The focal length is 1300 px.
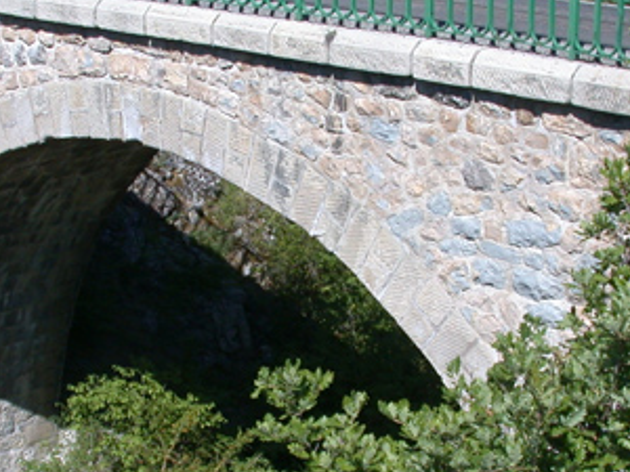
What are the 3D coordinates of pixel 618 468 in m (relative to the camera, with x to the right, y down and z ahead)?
(1.18, 0.91, 5.04)

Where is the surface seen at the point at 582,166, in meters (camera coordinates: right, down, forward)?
(1.38, -0.36, 6.76)

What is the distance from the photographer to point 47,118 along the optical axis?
33.2ft

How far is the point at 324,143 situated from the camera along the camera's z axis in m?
7.98

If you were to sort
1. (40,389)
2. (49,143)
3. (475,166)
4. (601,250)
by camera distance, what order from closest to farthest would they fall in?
1. (601,250)
2. (475,166)
3. (49,143)
4. (40,389)

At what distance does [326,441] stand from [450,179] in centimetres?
231

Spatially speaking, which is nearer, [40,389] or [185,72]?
[185,72]

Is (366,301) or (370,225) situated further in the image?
(366,301)

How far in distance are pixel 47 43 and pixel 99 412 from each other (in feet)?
16.2

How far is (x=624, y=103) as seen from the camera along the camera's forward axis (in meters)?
6.46

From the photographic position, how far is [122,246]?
16.7 metres

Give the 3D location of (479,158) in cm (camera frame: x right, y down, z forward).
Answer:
(91, -43, 720)

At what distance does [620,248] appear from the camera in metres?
6.00

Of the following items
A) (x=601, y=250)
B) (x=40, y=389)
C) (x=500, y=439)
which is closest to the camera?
(x=500, y=439)

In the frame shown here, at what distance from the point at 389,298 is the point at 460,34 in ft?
5.16

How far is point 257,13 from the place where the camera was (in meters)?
8.51

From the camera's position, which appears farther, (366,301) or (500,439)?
(366,301)

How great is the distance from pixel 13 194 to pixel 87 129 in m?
2.69

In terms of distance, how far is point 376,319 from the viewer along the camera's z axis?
16538mm

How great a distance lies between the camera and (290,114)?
818 centimetres

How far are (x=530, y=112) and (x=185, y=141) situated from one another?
2.84 meters

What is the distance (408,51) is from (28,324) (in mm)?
8375

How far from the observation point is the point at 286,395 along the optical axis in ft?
18.3
